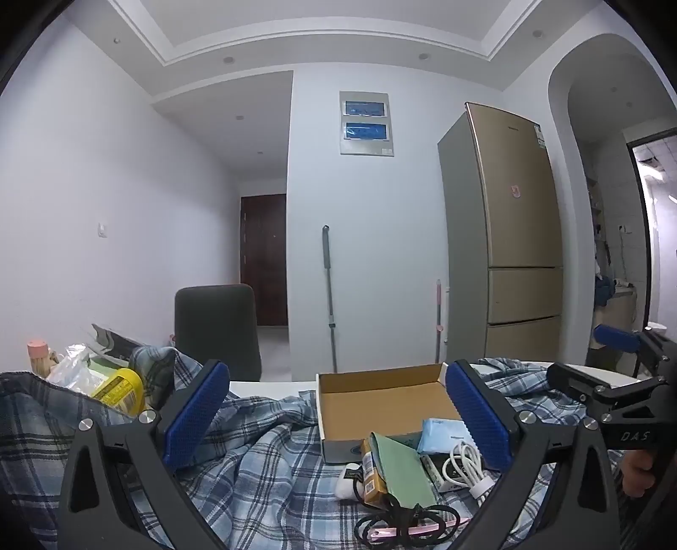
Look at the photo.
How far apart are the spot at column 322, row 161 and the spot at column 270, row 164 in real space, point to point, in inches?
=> ~93.8 inches
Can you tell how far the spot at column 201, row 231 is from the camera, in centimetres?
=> Estimated at 275.1 centimetres.
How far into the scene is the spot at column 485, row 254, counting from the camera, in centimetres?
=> Depth: 103.1 centimetres.
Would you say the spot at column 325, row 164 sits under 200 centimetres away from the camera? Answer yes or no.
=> Yes.
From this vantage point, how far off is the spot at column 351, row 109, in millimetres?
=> About 1404 millimetres.
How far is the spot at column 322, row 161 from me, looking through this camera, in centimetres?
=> The depth is 143.8 centimetres.
